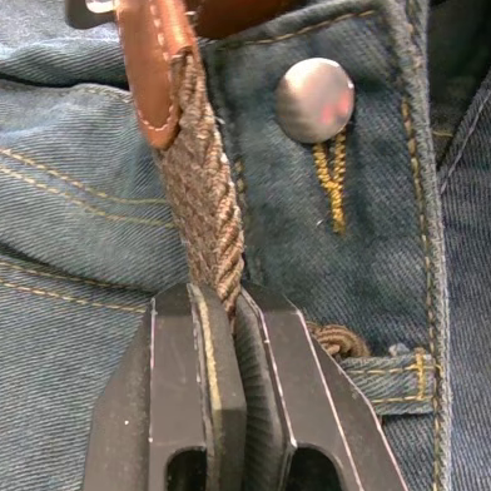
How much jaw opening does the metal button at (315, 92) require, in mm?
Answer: That'd be about 14 millimetres.
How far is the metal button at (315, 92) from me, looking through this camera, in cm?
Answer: Approximately 8.6 centimetres.
